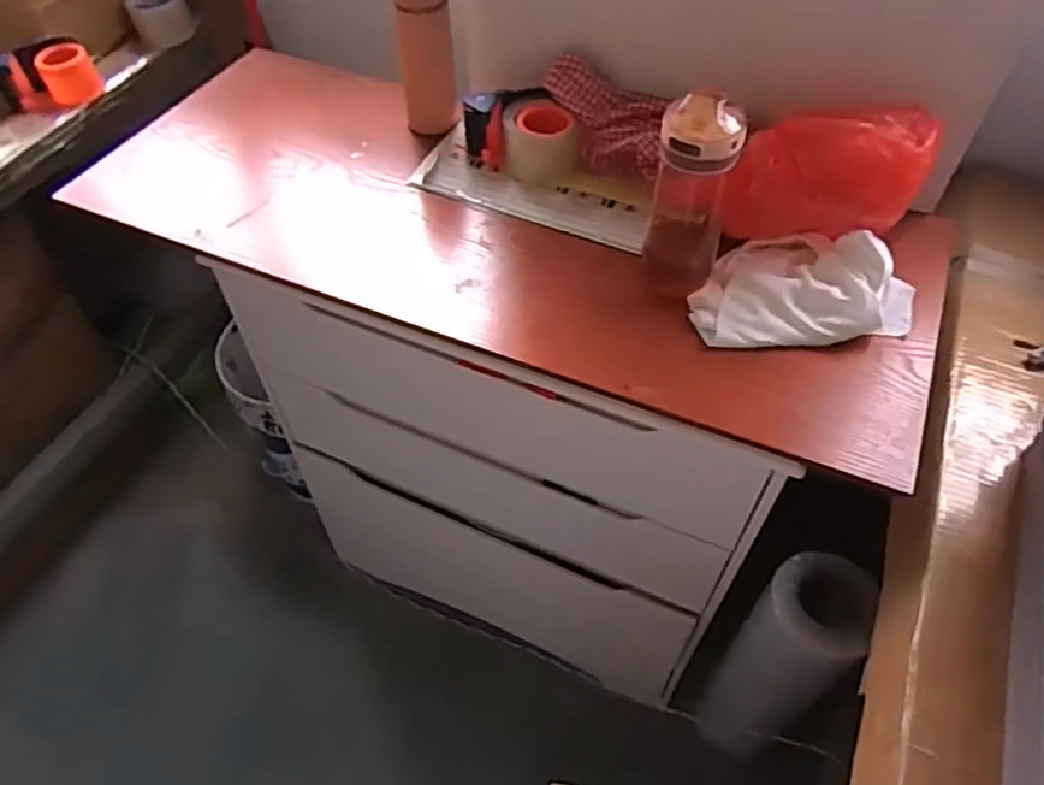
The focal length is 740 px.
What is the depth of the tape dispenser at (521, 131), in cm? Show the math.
Edges: (465, 137), (579, 137)
Real size ≈ 14.0 cm
Size in pixels = 579 − 465 = 114 px
Depth = focal length × real size ÷ size in pixels = 740 × 14.0 ÷ 114 = 90.9 cm
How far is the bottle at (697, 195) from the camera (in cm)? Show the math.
Edges: (711, 94), (670, 297)
Real size ≈ 20.0 cm
Size in pixels = √((711 − 670)² + (297 − 94)²) = 207 px
Depth = focal length × real size ÷ size in pixels = 740 × 20.0 ÷ 207 = 71.5 cm
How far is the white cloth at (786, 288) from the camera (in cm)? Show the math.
Edges: (688, 305), (914, 288)
Real size ≈ 23.1 cm
Size in pixels = √((914 − 688)² + (305 − 288)²) = 227 px
Depth = focal length × real size ÷ size in pixels = 740 × 23.1 ÷ 227 = 75.3 cm
